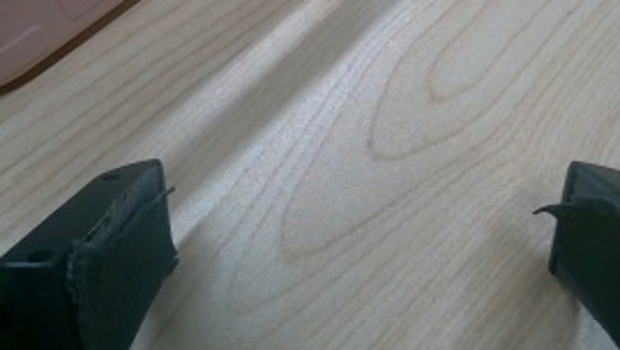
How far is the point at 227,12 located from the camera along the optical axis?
13.2 centimetres

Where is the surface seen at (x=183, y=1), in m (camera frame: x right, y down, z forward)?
(-0.033, -0.045, 0.134)

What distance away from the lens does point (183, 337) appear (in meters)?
0.093

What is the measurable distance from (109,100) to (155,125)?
1.4cm

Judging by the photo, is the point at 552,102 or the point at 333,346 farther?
the point at 552,102

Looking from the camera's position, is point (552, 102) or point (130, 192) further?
point (552, 102)

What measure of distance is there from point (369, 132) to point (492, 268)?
0.040m

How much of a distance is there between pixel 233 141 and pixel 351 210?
0.031 m

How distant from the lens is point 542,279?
0.097 meters

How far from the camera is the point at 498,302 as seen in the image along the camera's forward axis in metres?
0.095

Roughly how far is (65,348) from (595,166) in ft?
0.283

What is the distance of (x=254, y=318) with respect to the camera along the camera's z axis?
9.5cm

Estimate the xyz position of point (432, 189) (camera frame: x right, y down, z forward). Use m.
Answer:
(0.026, 0.003, 0.107)

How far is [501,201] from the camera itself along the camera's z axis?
0.105 metres

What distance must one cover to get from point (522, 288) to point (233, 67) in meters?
0.082

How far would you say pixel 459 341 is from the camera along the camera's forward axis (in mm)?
92

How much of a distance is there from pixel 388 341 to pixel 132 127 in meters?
0.074

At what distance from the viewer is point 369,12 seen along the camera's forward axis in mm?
131

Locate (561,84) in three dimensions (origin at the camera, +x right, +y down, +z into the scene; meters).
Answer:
(0.061, -0.022, 0.119)

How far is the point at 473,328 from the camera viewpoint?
0.093 m

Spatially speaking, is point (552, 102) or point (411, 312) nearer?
point (411, 312)
